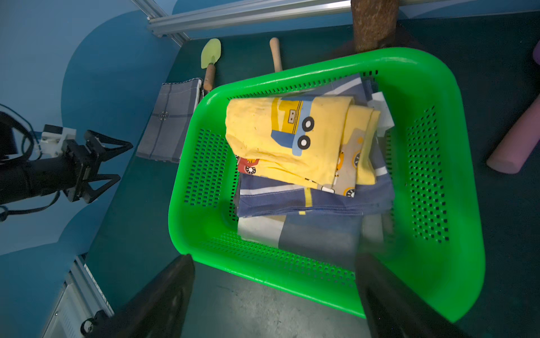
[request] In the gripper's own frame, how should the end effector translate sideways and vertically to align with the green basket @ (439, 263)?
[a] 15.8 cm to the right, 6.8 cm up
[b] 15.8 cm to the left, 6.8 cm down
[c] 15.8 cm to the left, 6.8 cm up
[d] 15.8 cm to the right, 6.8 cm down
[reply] [d]
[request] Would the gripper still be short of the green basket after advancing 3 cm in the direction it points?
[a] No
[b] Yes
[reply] [b]
